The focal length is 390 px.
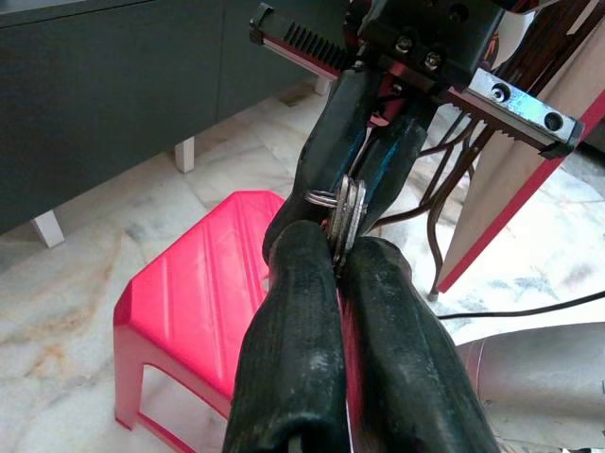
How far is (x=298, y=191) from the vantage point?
120 millimetres

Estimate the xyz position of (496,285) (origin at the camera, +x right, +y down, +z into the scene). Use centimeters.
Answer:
(56.6, 17.0, 113.6)

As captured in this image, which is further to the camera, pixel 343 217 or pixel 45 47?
pixel 45 47

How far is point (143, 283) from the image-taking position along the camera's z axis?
42.6cm

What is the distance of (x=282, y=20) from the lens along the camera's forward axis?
16.2cm

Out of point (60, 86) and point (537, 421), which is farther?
point (60, 86)

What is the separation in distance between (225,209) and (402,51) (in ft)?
1.403

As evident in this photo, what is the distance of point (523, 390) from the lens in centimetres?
29.0

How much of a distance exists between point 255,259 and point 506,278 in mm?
968

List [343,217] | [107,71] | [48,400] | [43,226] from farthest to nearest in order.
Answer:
[43,226], [48,400], [107,71], [343,217]

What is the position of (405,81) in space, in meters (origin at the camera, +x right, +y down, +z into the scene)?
(0.034, -0.052, 0.134)

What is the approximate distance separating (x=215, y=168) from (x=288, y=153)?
0.879 feet

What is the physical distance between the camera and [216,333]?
0.406m

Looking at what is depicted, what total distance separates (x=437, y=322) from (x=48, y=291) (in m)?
0.977

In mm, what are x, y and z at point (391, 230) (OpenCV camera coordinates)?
(263, 7, 1186)

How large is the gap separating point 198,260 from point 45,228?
59.6 centimetres

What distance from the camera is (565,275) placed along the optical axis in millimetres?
1240

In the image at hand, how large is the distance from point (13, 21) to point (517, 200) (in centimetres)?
73.7

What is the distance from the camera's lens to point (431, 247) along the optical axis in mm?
955

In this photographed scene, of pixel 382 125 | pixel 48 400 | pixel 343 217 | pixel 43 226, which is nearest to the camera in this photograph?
pixel 343 217

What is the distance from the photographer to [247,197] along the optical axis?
1.793 ft

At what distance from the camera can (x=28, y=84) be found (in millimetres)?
541

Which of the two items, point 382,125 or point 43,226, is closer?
point 382,125
